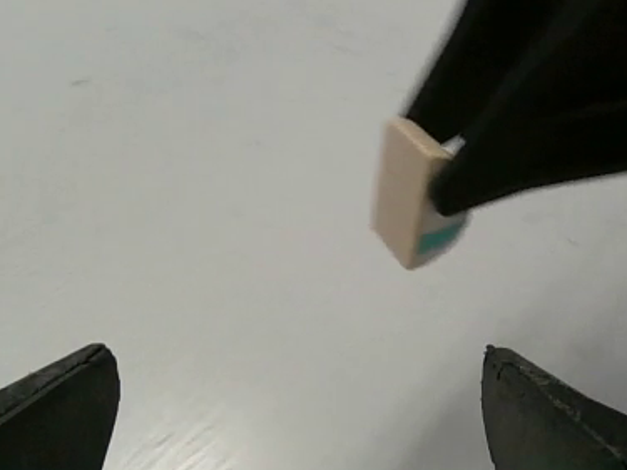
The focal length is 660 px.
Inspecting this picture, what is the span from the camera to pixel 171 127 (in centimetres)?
51.7

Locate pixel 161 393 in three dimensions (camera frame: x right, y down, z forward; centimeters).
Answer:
(-9.0, 9.4, 38.2)

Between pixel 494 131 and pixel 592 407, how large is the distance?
10.7 cm

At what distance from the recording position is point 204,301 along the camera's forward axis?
1.393 ft

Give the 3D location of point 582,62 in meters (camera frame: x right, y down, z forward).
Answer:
(0.074, -0.047, 0.182)

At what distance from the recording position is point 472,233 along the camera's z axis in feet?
1.608

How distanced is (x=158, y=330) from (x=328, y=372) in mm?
110

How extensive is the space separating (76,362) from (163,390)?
0.266m

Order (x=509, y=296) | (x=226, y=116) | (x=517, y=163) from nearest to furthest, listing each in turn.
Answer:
(x=517, y=163), (x=509, y=296), (x=226, y=116)

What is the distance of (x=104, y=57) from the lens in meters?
0.557

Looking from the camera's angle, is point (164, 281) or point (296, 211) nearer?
point (164, 281)

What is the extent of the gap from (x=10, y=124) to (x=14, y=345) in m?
0.189

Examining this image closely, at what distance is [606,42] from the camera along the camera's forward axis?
17.9 centimetres

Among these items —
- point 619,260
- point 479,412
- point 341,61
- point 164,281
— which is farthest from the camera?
point 341,61

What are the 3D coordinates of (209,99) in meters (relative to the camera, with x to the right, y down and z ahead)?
(-0.084, -0.109, 0.543)

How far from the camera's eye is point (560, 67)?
0.182 meters

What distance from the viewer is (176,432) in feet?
1.210

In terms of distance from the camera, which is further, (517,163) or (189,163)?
(189,163)

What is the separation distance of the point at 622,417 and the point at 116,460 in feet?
1.036

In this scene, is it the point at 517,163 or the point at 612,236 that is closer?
the point at 517,163

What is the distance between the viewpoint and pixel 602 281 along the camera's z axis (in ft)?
1.565

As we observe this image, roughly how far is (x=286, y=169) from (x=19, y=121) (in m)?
0.204

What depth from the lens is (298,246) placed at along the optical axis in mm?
462
